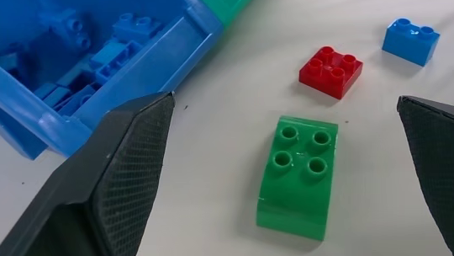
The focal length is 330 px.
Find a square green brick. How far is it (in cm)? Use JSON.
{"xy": [292, 205], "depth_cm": 15.0}
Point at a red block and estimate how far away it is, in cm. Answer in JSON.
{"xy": [329, 72], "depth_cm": 21.3}
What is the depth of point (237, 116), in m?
0.217
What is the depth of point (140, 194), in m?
0.075
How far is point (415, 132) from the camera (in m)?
0.093
